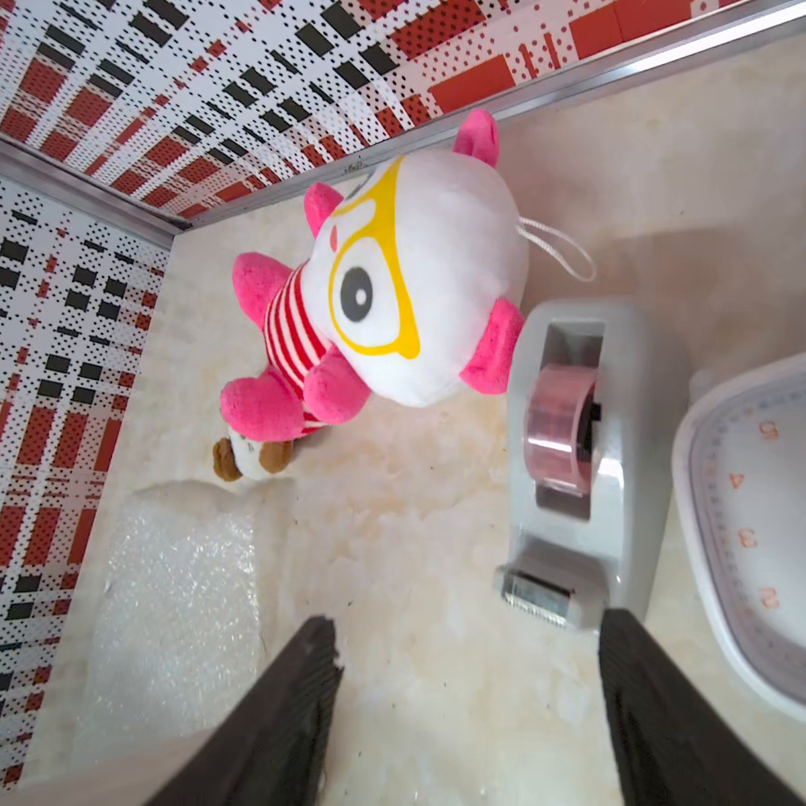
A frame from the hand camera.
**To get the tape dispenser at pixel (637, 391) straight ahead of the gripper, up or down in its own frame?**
Up

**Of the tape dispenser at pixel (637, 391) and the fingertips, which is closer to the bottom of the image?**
The fingertips

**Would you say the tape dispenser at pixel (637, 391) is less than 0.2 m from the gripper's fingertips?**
Yes

